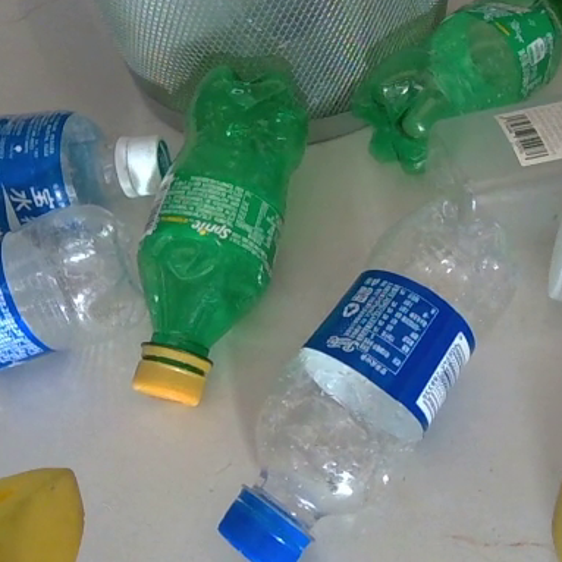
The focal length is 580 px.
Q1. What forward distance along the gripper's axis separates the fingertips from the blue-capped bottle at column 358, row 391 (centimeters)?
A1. 9.4 centimeters

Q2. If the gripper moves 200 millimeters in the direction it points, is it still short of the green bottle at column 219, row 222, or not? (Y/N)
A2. N

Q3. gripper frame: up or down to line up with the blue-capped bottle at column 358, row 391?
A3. Down

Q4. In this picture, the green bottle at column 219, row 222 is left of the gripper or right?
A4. Left

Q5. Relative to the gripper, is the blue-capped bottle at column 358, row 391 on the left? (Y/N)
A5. N

